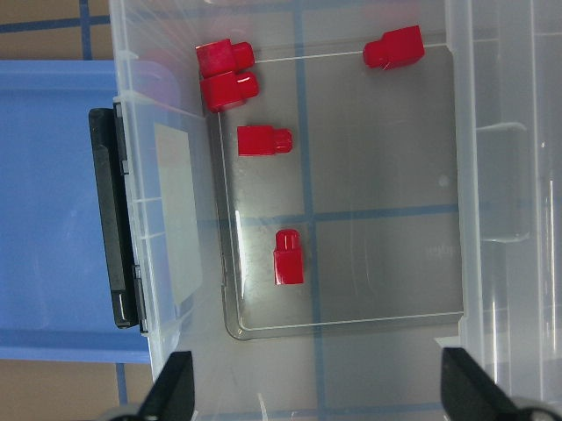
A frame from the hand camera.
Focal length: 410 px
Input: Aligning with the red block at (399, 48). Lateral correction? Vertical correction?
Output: 10.6 cm to the right, 19.7 cm up
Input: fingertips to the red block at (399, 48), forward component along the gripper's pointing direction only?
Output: 28.8 cm
